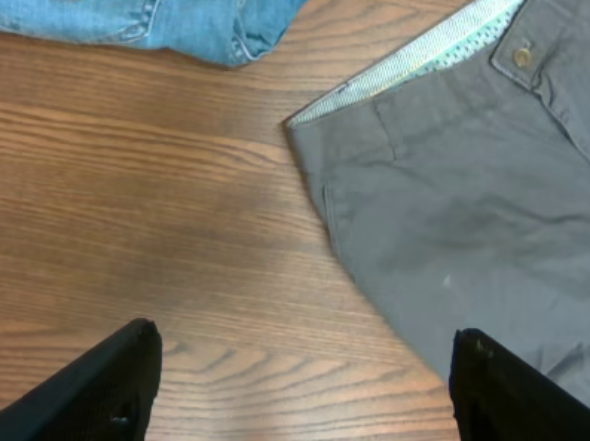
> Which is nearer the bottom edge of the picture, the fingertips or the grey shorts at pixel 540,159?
The fingertips are closer to the bottom edge than the grey shorts at pixel 540,159.
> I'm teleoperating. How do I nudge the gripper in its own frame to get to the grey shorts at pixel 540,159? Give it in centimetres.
Move 18.8 cm right, 8.9 cm down and 28.8 cm forward.
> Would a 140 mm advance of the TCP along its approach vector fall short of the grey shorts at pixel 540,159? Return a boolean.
true
